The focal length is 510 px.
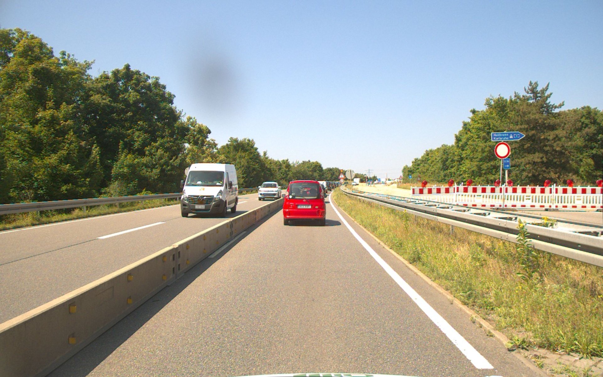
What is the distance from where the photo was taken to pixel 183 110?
61391 mm

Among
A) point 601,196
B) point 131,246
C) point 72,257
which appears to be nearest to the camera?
point 72,257

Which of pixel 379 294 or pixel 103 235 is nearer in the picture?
pixel 379 294

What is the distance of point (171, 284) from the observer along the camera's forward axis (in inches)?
303

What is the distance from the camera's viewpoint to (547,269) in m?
7.04

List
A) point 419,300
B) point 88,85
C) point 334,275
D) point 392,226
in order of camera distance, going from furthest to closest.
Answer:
point 88,85 > point 392,226 > point 334,275 > point 419,300

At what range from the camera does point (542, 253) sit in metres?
7.46

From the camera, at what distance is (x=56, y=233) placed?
15507 mm

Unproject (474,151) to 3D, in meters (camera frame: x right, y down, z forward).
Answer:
(20.59, -3.96, 62.21)

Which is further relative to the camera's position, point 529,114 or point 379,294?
point 529,114

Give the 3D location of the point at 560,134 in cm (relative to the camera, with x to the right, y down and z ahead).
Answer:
(2685, -510, 5354)

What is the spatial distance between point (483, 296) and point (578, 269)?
5.20ft

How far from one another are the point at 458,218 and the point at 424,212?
9.04ft

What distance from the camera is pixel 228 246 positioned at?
12642mm

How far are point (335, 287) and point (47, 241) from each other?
354 inches

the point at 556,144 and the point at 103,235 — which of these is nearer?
the point at 103,235

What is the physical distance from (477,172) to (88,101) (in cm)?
4395

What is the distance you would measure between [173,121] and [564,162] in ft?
139

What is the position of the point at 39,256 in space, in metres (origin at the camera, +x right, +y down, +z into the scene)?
(-5.63, 1.43, 10.71)

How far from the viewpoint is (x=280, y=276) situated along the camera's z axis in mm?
8578

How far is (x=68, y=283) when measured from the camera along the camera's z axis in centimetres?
782

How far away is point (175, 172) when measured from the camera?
154 feet

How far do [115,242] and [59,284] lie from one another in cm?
574
